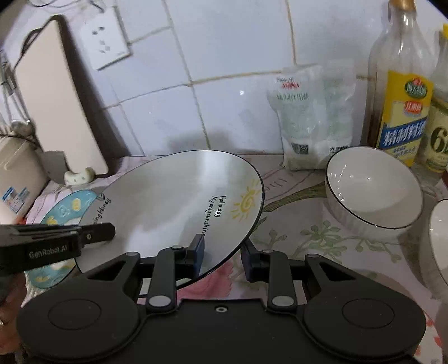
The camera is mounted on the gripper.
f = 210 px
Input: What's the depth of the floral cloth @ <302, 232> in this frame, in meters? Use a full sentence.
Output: Relative to the camera, the floral cloth @ <302, 232> sits at a depth of 0.221 m.
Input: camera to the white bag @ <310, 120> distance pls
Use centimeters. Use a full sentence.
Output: Measured from the camera, the white bag @ <310, 120> is 23.0 cm away.
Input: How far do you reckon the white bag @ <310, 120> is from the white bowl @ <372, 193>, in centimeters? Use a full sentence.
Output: Taking depth into account, the white bag @ <310, 120> and the white bowl @ <372, 193> are 12.0 cm apart.
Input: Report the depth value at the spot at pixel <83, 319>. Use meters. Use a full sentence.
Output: Along the camera's viewing axis, the spot at pixel <83, 319> is 0.041 m out.
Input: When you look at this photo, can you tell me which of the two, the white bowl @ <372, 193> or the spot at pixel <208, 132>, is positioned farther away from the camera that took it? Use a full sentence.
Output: Between the white bowl @ <372, 193> and the spot at pixel <208, 132>, the greater distance from the camera belongs to the spot at pixel <208, 132>.
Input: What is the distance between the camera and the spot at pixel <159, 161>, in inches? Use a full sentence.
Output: The z-distance from the camera to the spot at pixel <159, 161> is 10.0 in.
